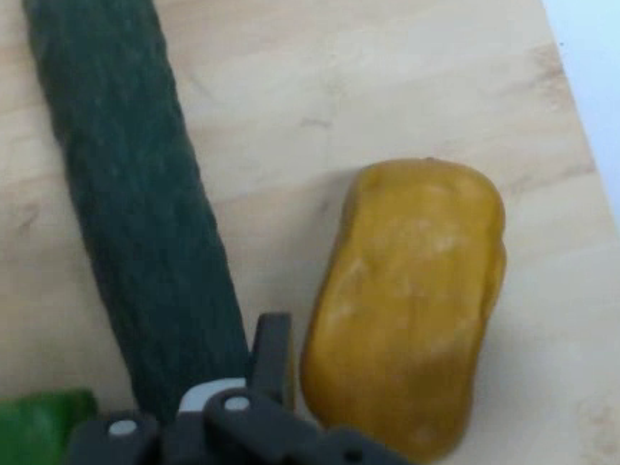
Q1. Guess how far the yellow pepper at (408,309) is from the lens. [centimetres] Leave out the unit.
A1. 24.0

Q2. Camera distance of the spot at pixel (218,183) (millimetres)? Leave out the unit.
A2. 297

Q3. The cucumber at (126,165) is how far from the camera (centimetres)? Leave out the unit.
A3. 25.7

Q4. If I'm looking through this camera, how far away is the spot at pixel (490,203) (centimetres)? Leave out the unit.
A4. 25.1

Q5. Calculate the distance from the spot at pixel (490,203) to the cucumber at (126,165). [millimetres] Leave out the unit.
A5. 107

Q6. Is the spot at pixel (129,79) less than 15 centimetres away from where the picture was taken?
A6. no

